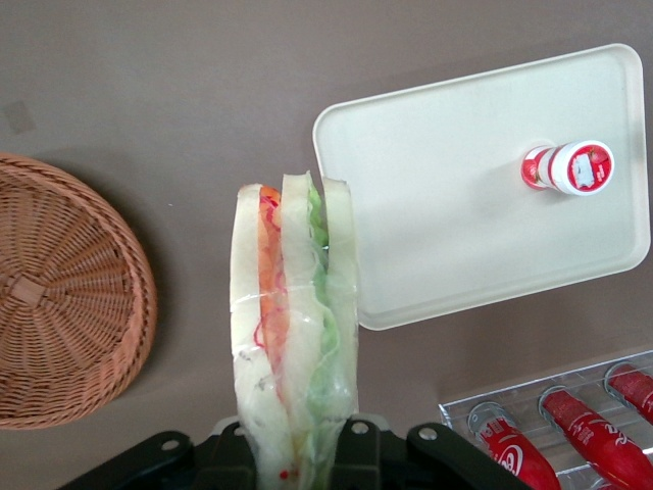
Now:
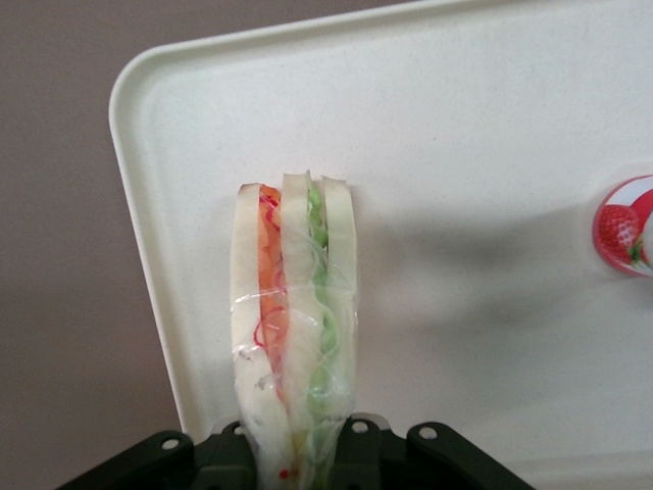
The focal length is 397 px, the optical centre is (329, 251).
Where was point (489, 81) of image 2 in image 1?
[472, 110]
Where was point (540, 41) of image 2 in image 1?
[492, 92]
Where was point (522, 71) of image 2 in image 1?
[486, 105]
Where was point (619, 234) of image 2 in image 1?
[530, 171]
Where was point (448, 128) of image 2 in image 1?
[457, 131]
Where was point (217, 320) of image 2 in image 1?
[356, 229]
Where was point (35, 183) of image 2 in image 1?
[265, 170]
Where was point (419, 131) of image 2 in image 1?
[444, 133]
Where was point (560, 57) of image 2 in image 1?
[500, 98]
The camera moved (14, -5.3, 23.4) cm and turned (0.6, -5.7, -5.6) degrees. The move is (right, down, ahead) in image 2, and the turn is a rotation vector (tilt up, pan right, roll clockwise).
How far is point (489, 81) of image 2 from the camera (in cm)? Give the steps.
Match in image 1: (472, 110)
Lens distortion: small
Without the rotation = (472, 110) rotated by (-0.6, 5.7, 5.6) degrees = (531, 126)
Disparity in y = 126 − 81 = 45 px
Pixels from centre = 126 − 251 = -125 px
Depth = (focal length × move down − pixels from centre × move ahead) / disparity = (397 × (-5.3) − (-125) × 23.4) / 45 = (-2104.1 − (-2925)) / 45 = 820.9 / 45 = 18.2 cm
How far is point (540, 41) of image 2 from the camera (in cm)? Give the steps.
Match in image 1: (492, 92)
Lens distortion: small
Without the rotation = (492, 92) rotated by (-0.6, 5.7, 5.6) degrees = (555, 108)
Disparity in y = 108 − 41 = 67 px
Pixels from centre = 108 − 251 = -143 px
Depth = (focal length × move down − pixels from centre × move ahead) / disparity = (397 × (-5.3) − (-143) × 23.4) / 67 = (-2104.1 − (-3346.2)) / 67 = 1242.1 / 67 = 18.5 cm
